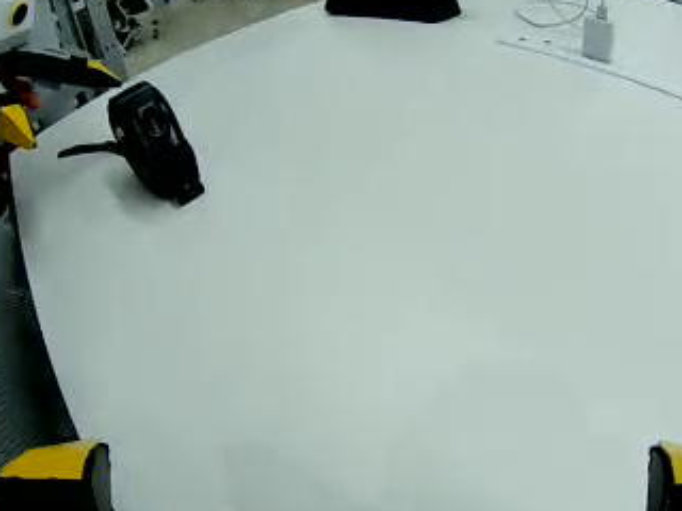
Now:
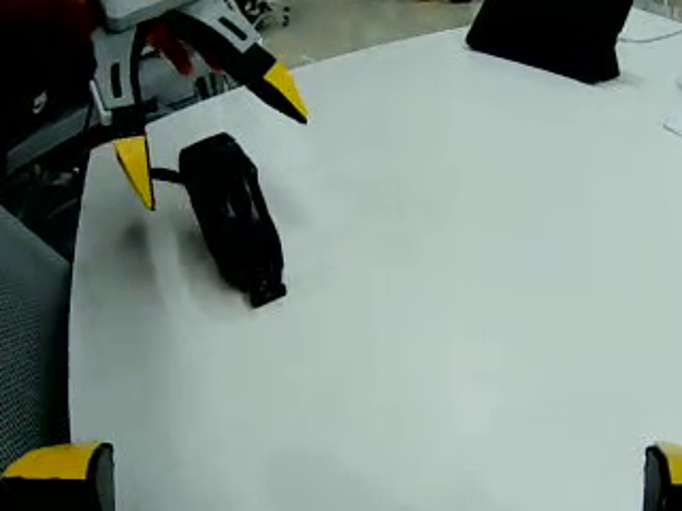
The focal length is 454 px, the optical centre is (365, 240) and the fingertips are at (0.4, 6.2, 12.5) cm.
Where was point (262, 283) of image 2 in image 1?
[185, 187]
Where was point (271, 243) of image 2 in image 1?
[189, 157]
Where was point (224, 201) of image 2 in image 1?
[148, 123]
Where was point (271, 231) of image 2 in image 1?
[189, 151]
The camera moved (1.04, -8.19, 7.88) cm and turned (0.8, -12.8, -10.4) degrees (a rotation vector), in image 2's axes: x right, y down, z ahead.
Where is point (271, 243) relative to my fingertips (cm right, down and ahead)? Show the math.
In image 1: (189, 157)
Lens distortion: too large to triangulate
Estimated depth ≈ 28.0 cm
Right of the camera = (x - centre x) × depth / focal length = (271 - 365) × 28.0 / 454 = -5.8 cm
Down from the camera = (y - centre y) × depth / focal length = (243 - 240) × 28.0 / 454 = 0.2 cm
Offset = (right, down, depth) - fingertips = (-5.8, 0.2, 28.0) - (0.4, 6.2, 12.5) = (-6.2, -6.0, 15.5) cm
Between the fingers? no
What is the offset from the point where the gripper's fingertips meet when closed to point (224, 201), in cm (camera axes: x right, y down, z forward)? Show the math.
In image 1: (148, 123)
Lens distortion: too large to triangulate
Estimated depth ≈ 26.6 cm
Right of the camera ≈ -8.6 cm
Down from the camera ≈ -2.4 cm
Offset = (right, down, depth) - fingertips = (-8.6, -2.4, 26.6) - (0.4, 6.2, 12.5) = (-9.0, -8.6, 14.1) cm
Between the fingers? no
